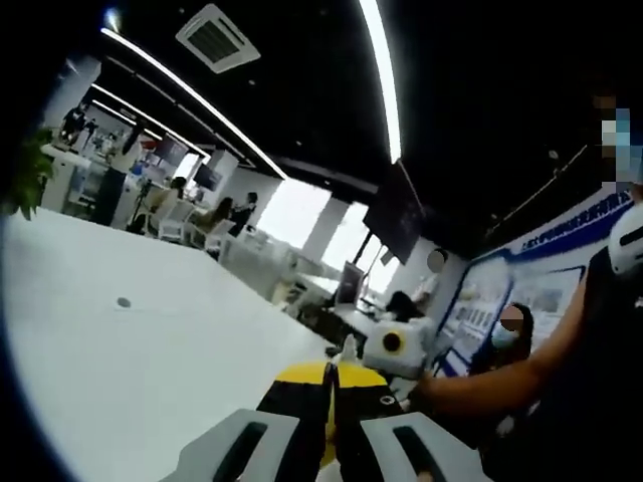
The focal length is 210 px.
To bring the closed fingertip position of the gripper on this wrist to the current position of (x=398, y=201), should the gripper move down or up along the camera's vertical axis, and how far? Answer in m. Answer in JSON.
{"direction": "up", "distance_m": 0.328}

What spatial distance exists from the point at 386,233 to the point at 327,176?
3.575 metres

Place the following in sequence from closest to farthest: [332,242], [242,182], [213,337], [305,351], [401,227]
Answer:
[213,337] → [305,351] → [401,227] → [332,242] → [242,182]

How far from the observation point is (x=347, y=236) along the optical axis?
4654mm

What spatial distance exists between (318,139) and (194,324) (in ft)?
11.714

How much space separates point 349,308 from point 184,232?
98.60 inches

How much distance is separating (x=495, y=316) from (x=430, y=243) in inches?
105.16

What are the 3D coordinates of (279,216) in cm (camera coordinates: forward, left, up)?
(503.3, 128.3, 105.3)

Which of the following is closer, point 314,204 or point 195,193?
point 195,193

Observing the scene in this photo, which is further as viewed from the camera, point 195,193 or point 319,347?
point 195,193

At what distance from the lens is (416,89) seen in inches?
57.63

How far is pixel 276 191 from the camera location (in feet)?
17.079

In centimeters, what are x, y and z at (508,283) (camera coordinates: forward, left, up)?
(179.9, -201.5, -27.6)

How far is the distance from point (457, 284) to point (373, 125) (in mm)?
3329

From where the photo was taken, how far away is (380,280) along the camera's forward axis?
4197 mm

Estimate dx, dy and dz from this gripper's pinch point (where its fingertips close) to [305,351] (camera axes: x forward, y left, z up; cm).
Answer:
(54.8, 8.7, -26.3)

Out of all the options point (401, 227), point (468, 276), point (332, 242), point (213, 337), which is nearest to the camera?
point (213, 337)

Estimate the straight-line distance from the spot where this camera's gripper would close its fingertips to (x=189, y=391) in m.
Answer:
0.339

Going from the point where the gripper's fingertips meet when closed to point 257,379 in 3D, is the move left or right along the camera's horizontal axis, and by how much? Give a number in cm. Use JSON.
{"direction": "left", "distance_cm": 16.9}

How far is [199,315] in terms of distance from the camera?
0.509m

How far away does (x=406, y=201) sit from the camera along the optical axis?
3.326 feet

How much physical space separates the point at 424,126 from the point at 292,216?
12.102ft

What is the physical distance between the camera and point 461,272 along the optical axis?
12.402ft

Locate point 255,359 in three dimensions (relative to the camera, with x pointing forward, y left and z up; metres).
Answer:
(0.481, 0.198, -0.259)

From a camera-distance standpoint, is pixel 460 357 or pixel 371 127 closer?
pixel 460 357

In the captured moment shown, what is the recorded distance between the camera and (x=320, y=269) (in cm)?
411.2

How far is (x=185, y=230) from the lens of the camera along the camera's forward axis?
2.358 metres
